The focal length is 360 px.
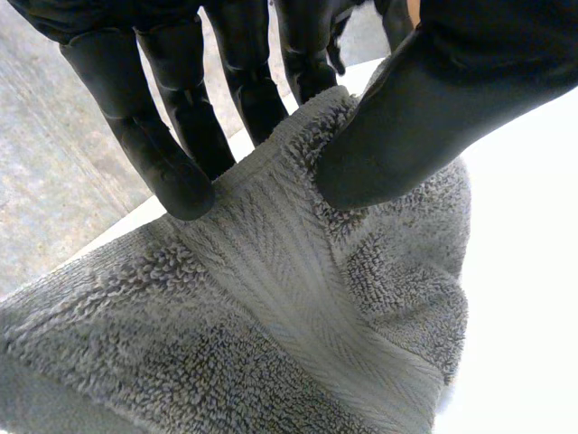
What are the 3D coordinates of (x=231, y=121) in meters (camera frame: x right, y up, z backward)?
(-0.146, 0.246, -0.886)

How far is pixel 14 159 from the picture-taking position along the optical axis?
61.6cm

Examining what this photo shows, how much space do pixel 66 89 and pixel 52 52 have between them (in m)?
0.064

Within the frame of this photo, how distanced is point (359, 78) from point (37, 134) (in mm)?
652

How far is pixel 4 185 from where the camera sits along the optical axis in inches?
24.08

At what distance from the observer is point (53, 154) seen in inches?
25.66

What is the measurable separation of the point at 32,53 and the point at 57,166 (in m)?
0.197

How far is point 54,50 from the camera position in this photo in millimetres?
636

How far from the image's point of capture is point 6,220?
0.618 m

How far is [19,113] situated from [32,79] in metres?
0.066

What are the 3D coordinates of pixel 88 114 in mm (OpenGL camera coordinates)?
(-389, 205, -681)

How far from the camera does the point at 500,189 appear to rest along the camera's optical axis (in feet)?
1.206

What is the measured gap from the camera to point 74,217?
68.5 cm

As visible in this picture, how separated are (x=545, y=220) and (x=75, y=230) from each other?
747mm

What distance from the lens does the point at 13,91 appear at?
605 millimetres

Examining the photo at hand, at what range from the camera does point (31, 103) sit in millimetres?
622

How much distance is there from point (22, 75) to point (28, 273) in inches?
13.84

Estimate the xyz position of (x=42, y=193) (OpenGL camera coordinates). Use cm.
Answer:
(-45.5, 5.0, -64.8)
